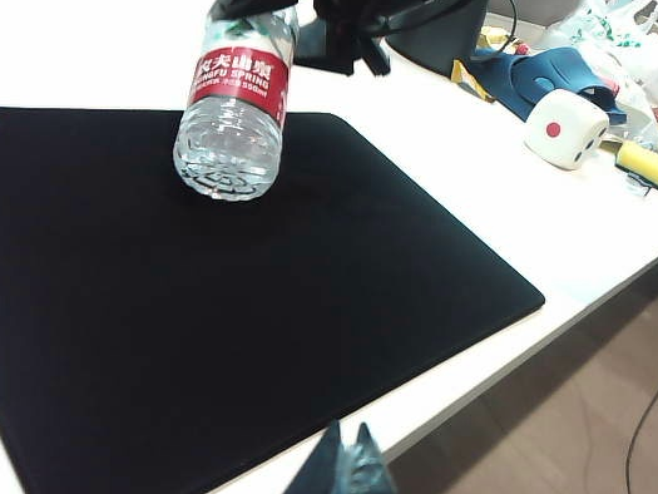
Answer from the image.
**Question:** Range to the plastic bottle?
[A] 34.3 cm
[B] 13.3 cm
[C] 21.4 cm
[D] 8.3 cm
**Answer:** [A]

**Question:** Camera view: the plastic bottle left or right of the gripper?
[A] left
[B] right
**Answer:** [A]

